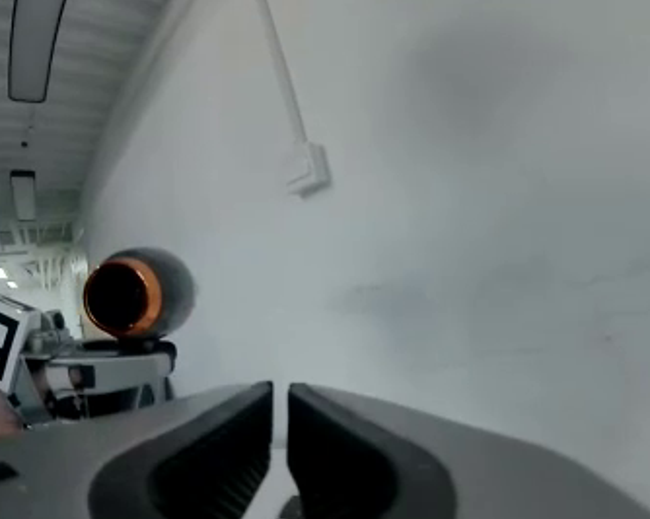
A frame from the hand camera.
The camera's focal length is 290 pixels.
1. Point to the hair dryer, then give the depth in centimeters. Answer in JSON.
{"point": [133, 292], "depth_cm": 19.5}
2. Please tell me the depth of pixel (84, 78) as seen from the camera. Report lengths in centimeters. Answer in JSON.
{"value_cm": 124.4}
